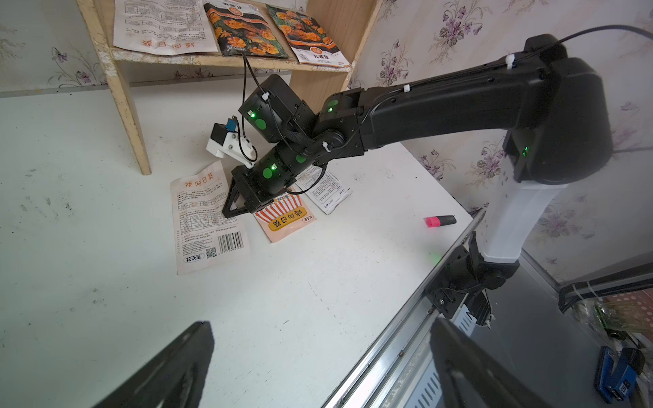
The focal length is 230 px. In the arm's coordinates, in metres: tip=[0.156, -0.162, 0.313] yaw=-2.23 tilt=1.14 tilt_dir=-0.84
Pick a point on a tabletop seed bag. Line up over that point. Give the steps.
Tabletop seed bag: at (204, 218)
Going straight down, the gripper lands at: (247, 367)
Error right in the picture ≈ -0.113 m
Error up in the picture ≈ 0.208 m
Picture right, in the arm's axes = (cos(yaw), sin(yaw)) = (cos(-2.23), sin(-2.23)) = (-0.612, -0.790)
Picture up, in the arm's axes = (-sin(yaw), cos(yaw)) = (0.790, -0.612)
Move = error right × picture right + error up × picture up = -0.113 × (-0.612, -0.790) + 0.208 × (0.790, -0.612) = (0.233, -0.038) m
New position = tip + move = (0.156, -0.162) + (0.233, -0.038) = (0.389, -0.200) m
Distance to move = √(0.233² + (-0.038)²) = 0.236 m
Lined up before the move (within 0.02 m)? 0.236 ≥ 0.02, so no
